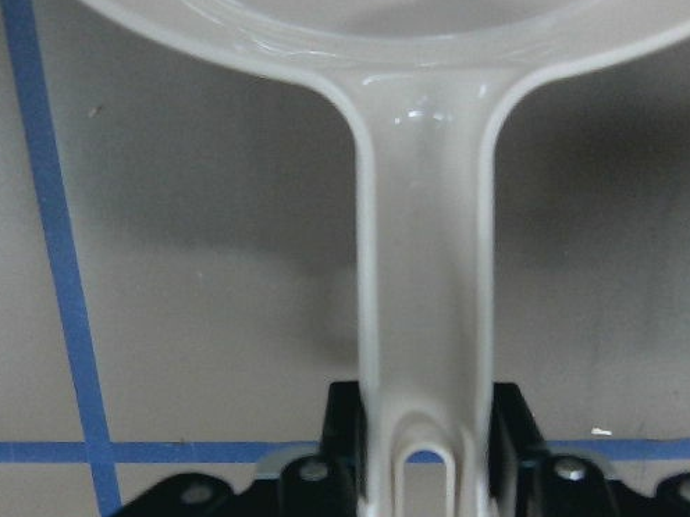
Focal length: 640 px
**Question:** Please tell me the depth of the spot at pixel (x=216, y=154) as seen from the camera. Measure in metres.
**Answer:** 0.217

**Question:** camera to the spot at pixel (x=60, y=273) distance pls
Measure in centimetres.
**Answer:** 23.0

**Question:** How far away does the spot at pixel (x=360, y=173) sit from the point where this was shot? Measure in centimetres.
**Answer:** 15.4

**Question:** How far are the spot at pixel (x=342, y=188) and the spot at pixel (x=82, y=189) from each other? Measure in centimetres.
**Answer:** 8.8

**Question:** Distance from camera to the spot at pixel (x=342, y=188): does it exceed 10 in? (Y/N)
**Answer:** N

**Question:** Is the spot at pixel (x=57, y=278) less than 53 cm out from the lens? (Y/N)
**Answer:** Y

